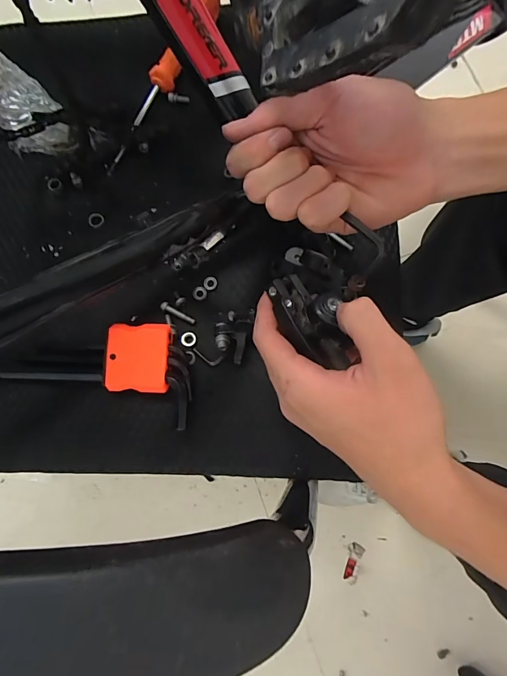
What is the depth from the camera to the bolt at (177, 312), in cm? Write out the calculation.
Edge pixels: (161, 304), (193, 324)
Real size parallel to the image plane ≈ 3.4 cm
Size in the image = √((193 − 161)² + (324 − 304)²) = 38 px
Focal length ≈ 370 px
Distance = focal length × real size / size in the image = 370 × 3.4 / 38 = 33.1 cm
